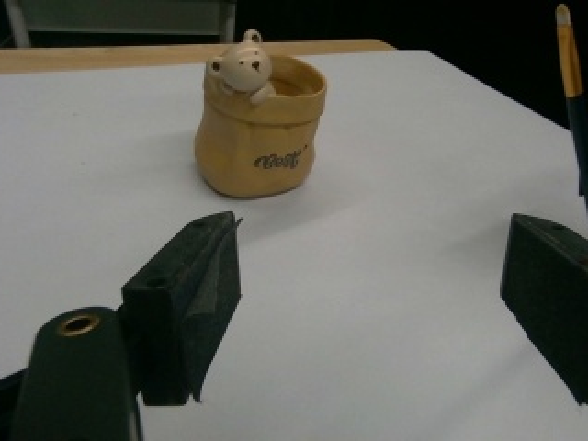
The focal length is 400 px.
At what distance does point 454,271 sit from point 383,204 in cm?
7.6

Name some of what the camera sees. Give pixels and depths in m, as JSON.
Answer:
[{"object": "small pale bear", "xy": [239, 70], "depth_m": 0.217}]

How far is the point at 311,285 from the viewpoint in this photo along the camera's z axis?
236mm

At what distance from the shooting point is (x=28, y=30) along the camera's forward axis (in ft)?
4.777

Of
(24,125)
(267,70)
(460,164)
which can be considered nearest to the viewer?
(267,70)

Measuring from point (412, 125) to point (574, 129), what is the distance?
23.9 cm

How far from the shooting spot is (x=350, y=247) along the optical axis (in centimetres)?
26.7

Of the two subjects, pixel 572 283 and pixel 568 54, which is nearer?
pixel 572 283

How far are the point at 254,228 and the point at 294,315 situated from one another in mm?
70

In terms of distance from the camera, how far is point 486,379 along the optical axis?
0.675 feet

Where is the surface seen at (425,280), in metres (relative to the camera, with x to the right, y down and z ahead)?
(0.086, 0.039, 0.254)

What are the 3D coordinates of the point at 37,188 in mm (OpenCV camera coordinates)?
(-156, -20, 259)

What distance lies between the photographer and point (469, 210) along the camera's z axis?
1.063ft

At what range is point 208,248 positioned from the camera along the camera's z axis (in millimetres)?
82

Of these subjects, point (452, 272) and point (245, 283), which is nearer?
point (245, 283)

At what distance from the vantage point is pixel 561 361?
7.5 centimetres

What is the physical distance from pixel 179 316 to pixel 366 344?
161 mm

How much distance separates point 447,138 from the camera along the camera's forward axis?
418 mm
